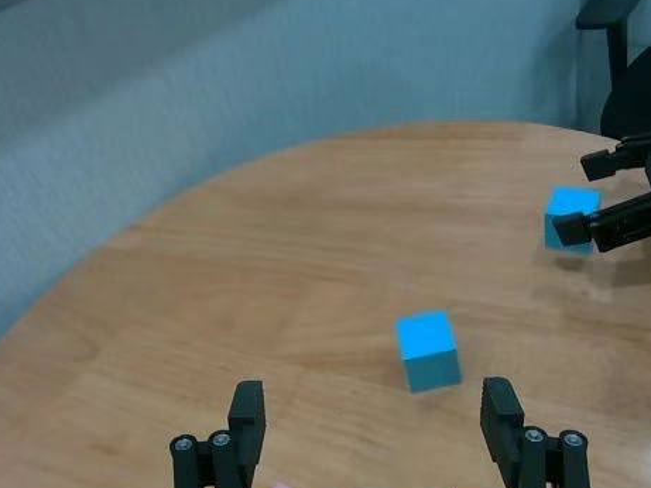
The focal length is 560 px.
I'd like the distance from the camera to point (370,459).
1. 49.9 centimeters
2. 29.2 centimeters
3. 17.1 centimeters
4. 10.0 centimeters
2. 29.2 centimeters
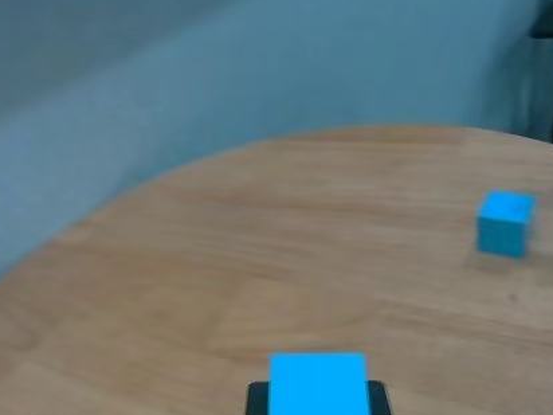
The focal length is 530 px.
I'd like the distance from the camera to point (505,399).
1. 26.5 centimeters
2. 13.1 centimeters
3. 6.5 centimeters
1. 26.5 centimeters
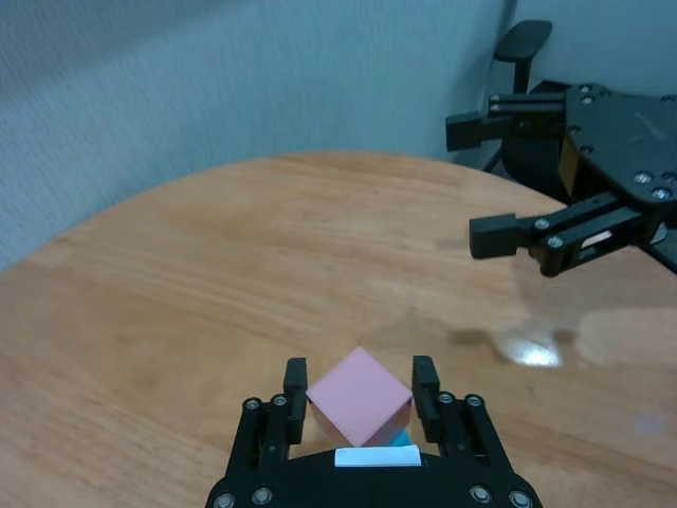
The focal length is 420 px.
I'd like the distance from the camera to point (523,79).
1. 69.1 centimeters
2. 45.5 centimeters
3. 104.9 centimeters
3. 104.9 centimeters
